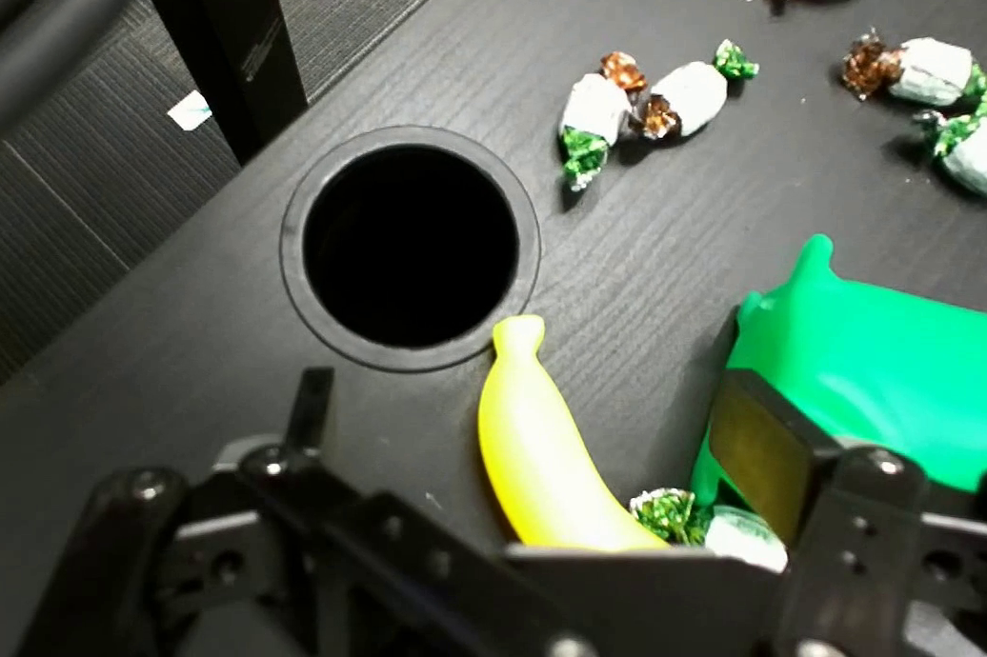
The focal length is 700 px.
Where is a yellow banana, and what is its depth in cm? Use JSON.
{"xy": [539, 438], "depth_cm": 21.2}
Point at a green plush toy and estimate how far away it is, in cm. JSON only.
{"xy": [883, 352], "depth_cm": 17.6}
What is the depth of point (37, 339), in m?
1.013
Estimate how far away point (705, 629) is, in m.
0.083
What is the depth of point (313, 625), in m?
0.101
